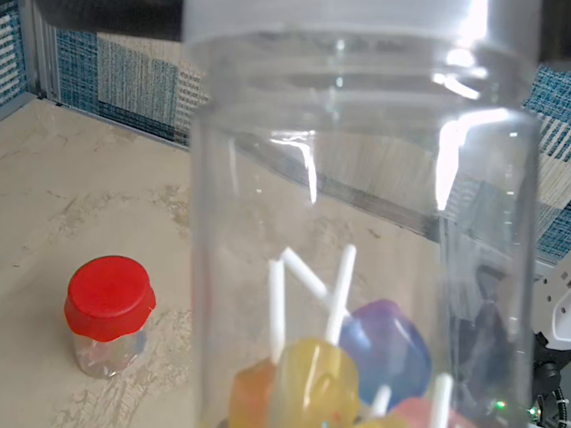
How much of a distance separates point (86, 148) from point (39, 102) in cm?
11.7

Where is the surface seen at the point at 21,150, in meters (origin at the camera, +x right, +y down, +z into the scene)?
(-0.347, -0.082, 0.675)

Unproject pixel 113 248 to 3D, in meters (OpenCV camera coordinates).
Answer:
(-0.203, 0.038, 0.595)

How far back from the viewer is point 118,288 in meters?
0.437

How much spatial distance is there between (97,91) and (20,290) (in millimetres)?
373

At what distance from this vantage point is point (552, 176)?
26.56 inches

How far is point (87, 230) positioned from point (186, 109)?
0.258 metres

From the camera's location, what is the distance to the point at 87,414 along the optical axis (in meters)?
0.459

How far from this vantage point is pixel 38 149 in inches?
26.85

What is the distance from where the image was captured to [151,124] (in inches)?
31.60

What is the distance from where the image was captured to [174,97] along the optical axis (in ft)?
2.512

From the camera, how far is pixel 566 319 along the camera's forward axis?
411mm

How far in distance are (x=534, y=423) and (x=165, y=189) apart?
577mm

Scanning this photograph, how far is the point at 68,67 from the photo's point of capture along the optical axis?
783mm

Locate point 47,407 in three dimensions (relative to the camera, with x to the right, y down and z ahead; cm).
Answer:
(-20.8, 16.3, 45.7)

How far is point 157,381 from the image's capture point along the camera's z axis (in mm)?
490
